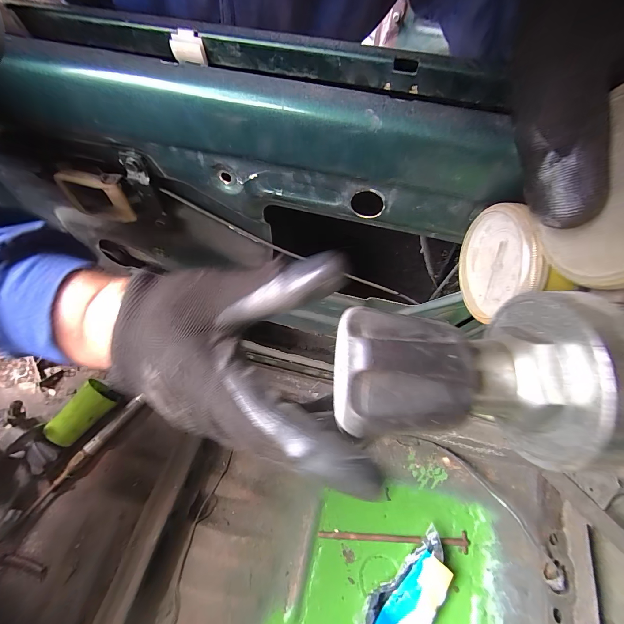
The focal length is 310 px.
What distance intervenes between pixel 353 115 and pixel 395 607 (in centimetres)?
78.9

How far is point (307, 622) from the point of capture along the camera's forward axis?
56.6cm

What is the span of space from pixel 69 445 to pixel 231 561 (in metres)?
0.397

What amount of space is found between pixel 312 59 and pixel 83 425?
2.452 ft

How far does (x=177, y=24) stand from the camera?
189 mm

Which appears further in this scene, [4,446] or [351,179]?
[4,446]

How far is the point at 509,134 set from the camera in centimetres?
16.2

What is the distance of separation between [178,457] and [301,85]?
60.2 cm

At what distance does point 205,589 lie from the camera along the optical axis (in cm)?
53.8

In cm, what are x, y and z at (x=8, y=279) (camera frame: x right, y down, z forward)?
(-17.2, -1.8, 17.1)

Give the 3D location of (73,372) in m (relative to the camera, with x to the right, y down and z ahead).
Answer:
(-0.564, 0.144, 0.712)

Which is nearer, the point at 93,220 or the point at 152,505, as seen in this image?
the point at 93,220

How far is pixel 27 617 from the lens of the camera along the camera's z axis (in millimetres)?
486

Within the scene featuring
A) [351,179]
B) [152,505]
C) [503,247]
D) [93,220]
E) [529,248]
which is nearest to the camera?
[529,248]

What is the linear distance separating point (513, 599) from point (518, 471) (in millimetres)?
230

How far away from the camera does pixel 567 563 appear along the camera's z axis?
0.544 m

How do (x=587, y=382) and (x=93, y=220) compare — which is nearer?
(x=587, y=382)

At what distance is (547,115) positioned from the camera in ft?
0.390

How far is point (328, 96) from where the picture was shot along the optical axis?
17.0 centimetres

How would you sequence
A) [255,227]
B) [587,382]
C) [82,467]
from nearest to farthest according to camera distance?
1. [587,382]
2. [255,227]
3. [82,467]

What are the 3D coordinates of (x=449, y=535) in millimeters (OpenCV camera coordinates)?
(288, 471, 638)

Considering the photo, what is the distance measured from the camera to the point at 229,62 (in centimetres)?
20.1

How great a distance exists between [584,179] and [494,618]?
0.808 m
